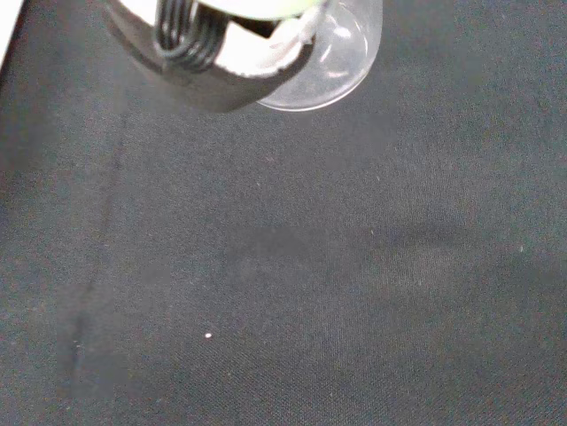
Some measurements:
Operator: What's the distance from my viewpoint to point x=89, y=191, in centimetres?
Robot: About 23.0cm.
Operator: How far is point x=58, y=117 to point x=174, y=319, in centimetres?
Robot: Close to 11.8cm.
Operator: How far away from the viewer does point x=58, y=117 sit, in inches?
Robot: Its depth is about 9.9in.
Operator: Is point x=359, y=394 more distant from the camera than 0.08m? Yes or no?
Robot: yes
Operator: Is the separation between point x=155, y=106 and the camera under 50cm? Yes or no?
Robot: yes
